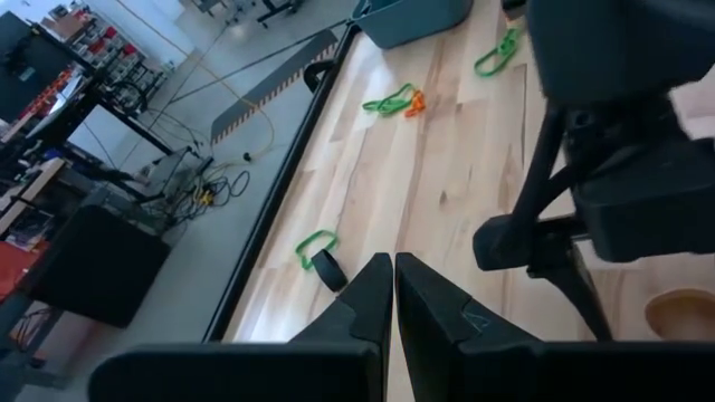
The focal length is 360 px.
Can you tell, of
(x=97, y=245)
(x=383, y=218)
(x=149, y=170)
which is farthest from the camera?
(x=149, y=170)

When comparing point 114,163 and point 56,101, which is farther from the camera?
point 114,163

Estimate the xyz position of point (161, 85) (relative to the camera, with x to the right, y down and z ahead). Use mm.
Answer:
(-2887, -1722, 5199)

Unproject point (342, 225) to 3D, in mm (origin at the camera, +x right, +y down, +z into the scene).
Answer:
(-24, 27, 471)

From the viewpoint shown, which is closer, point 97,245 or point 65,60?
point 97,245

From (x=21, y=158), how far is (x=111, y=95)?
0.786m

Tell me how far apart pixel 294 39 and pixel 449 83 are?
3650mm

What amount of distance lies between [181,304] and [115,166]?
215.5 cm

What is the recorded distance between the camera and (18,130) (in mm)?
2359

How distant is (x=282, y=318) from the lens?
1.420ft

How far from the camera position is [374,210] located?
454 mm

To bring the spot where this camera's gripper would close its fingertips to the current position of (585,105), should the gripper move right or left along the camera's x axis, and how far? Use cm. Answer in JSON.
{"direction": "right", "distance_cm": 8.2}

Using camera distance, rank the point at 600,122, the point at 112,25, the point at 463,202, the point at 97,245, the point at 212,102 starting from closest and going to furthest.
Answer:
the point at 600,122
the point at 463,202
the point at 97,245
the point at 212,102
the point at 112,25

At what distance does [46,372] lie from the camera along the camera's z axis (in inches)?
98.18

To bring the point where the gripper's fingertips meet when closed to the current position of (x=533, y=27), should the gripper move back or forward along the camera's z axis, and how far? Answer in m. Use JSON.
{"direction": "forward", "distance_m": 0.037}

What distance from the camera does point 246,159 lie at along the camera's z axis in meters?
2.753

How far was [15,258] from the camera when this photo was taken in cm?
217.1

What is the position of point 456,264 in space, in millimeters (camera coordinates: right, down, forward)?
(92, 58, 350)

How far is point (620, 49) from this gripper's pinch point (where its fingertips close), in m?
0.120

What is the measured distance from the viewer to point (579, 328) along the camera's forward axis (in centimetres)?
26.6

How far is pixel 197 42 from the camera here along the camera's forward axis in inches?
206.04

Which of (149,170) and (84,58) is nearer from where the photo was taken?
(84,58)

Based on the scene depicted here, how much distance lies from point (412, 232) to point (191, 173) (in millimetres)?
3172

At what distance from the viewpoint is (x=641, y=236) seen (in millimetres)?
154

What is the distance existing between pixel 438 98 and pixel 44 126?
2930 millimetres

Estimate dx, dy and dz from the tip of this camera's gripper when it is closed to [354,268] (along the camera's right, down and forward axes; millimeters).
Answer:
(-17, 55, 307)

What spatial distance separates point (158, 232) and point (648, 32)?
3.126 metres
